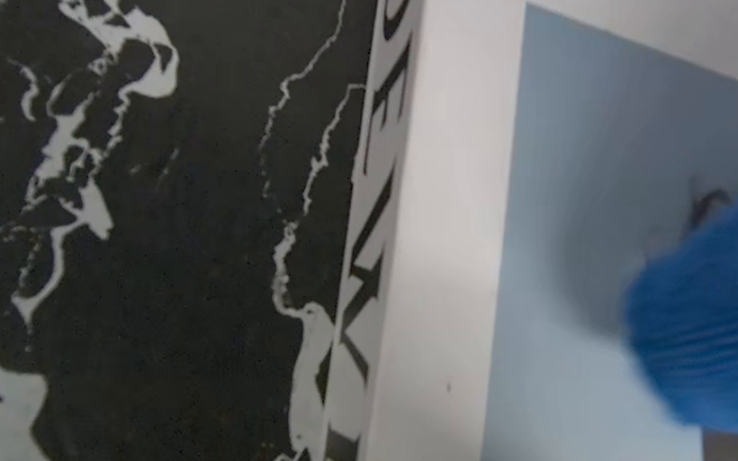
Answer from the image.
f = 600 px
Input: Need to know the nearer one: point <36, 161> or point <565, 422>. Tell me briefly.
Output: It's point <565, 422>.
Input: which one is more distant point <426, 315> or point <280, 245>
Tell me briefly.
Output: Point <280, 245>, by depth.
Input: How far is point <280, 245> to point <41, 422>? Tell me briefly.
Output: About 50mm, straight-line.
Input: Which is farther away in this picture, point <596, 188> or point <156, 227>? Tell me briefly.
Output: My answer is point <156, 227>.
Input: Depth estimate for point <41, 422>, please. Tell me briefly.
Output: It's roughly 114mm from the lens.
